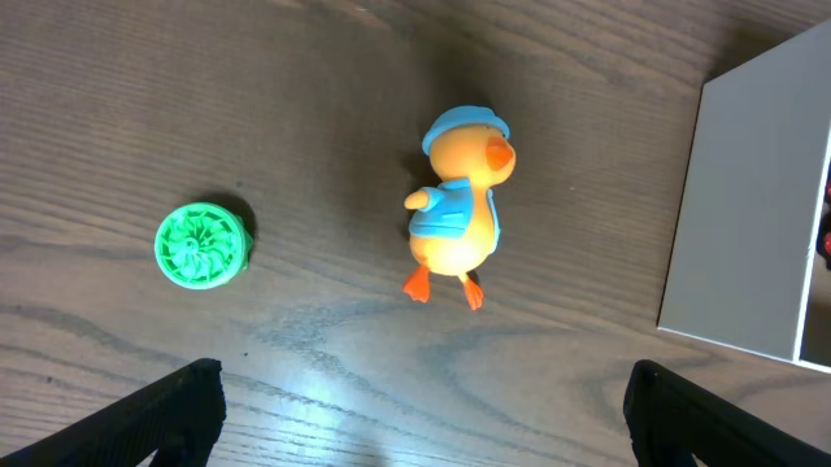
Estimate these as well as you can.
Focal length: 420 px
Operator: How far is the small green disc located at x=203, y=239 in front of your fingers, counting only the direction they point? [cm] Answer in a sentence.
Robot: Along the gripper's pointing direction, the small green disc located at x=203, y=239 lies ahead of the fingertips by 15.2 cm.
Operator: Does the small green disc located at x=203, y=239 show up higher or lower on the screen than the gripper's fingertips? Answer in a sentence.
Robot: The small green disc located at x=203, y=239 is higher in the photo.
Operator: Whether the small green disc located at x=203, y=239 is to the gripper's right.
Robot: No
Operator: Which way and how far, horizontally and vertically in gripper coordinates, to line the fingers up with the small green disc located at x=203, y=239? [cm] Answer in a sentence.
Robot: The alignment correction needed for the small green disc located at x=203, y=239 in the gripper's own frame is 12.8 cm to the left and 4.0 cm down.
